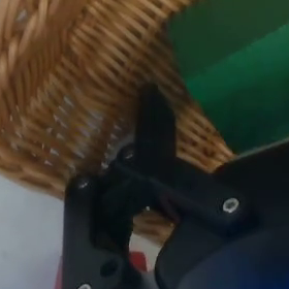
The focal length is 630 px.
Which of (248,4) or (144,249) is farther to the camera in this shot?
(144,249)

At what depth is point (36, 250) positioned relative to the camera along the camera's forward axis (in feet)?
1.211

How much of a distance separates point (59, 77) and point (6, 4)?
0.073 meters

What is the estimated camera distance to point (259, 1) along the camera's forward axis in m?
0.231

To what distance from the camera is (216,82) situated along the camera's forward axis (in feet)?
0.724

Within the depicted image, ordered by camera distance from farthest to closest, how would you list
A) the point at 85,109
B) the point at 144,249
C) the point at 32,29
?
the point at 144,249 → the point at 85,109 → the point at 32,29

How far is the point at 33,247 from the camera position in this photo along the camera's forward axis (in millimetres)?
368

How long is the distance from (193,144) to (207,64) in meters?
0.095

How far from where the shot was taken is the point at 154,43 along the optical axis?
276mm

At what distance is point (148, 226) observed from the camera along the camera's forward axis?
273 millimetres

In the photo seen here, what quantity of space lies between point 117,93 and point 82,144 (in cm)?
2.8

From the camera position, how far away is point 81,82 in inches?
11.07

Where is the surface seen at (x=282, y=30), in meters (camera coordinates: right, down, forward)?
(0.046, -0.038, 0.209)

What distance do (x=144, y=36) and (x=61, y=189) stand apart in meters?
0.075

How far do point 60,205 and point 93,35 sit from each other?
0.380ft

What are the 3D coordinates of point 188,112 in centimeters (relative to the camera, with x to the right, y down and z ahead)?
(2.1, -1.5, 30.0)

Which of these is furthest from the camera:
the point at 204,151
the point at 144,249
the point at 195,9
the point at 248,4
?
the point at 144,249

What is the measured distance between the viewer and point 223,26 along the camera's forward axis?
0.765ft

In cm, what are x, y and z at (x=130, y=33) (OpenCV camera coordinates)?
(-0.6, -4.8, 27.2)

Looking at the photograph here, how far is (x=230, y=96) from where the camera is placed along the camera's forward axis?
0.735 ft

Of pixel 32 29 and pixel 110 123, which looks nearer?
pixel 32 29

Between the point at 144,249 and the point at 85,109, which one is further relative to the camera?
the point at 144,249
